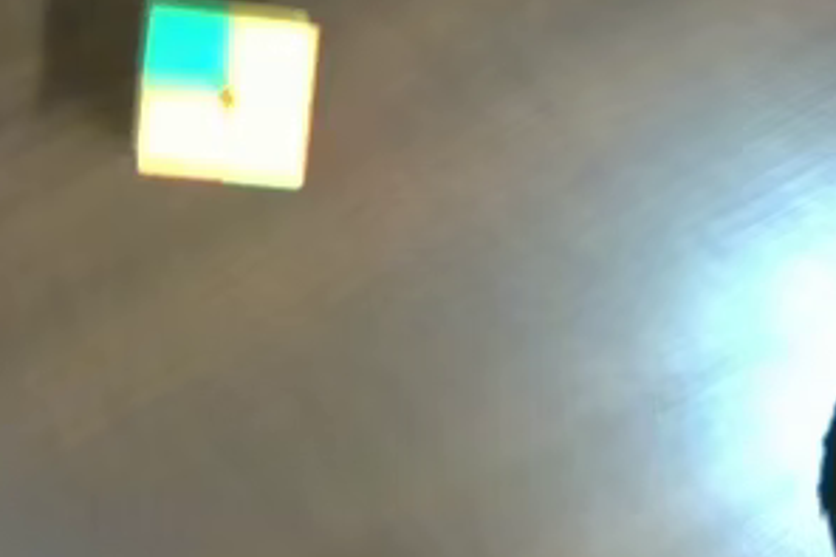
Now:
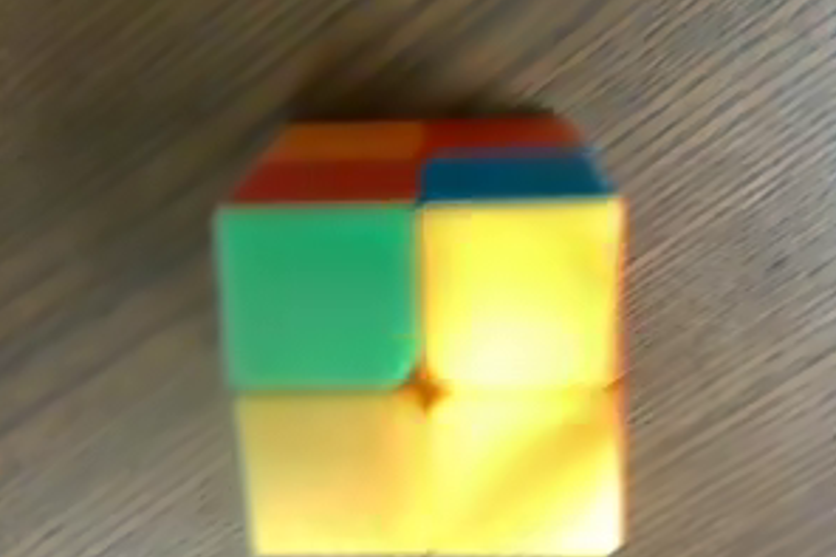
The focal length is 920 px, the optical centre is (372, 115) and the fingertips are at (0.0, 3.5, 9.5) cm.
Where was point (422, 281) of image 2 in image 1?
[231, 49]
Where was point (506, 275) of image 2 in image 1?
[268, 51]
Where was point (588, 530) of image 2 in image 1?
[290, 171]
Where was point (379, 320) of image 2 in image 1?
[212, 62]
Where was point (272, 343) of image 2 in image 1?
[165, 64]
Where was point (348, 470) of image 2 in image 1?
[190, 129]
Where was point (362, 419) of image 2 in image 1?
[199, 107]
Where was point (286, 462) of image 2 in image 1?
[162, 121]
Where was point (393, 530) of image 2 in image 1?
[206, 159]
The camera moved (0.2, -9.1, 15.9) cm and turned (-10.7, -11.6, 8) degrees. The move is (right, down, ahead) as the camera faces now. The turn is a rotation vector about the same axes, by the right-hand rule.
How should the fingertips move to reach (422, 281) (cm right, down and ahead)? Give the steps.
Match in image 1: (231, 49)
Lens distortion: small
Corrected for the turn = (231, 49) rotated by (10.7, 11.6, -8) degrees = (397, -119)
Disparity in y = -119 - 281 = -400 px
Pixels from centre = -119 - 115 = -234 px
Depth = (focal length * move down - pixels from centre * move ahead) / disparity = (920 * (-9.1) - (-234) * 15.9) / (-400) = (-8372 - (-3720.6)) / (-400) = -4651.4 / (-400) = 11.6 cm
Right of the camera = (x - centre x) * depth / focal length = (422 - 372) * 11.6 / 920 = 0.6 cm
Down from the camera = (y - centre y) * depth / focal length = (281 - 115) * 11.6 / 920 = 2.1 cm
From the fingertips = (right, down, depth) - fingertips = (0.6, 2.1, 11.6) - (0.0, 3.5, 9.5) = (0.6, -1.4, 2.1) cm
Would the fingertips close on that exact spot? no
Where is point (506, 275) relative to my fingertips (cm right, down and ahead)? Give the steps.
Match in image 1: (268, 51)
Lens distortion: small
Corrected for the turn = (268, 51) rotated by (10.7, 11.6, -8) degrees = (434, -123)
Disparity in y = -123 - 275 = -398 px
Pixels from centre = -123 - 115 = -238 px
Depth = (focal length * move down - pixels from centre * move ahead) / disparity = (920 * (-9.1) - (-238) * 15.9) / (-398) = (-8372 - (-3784.2)) / (-398) = -4587.8 / (-398) = 11.5 cm
Right of the camera = (x - centre x) * depth / focal length = (506 - 372) * 11.5 / 920 = 1.7 cm
Down from the camera = (y - centre y) * depth / focal length = (275 - 115) * 11.5 / 920 = 2.0 cm
From the fingertips = (right, down, depth) - fingertips = (1.7, 2.0, 11.5) - (0.0, 3.5, 9.5) = (1.7, -1.5, 2.0) cm
Would the fingertips close on that exact spot? no
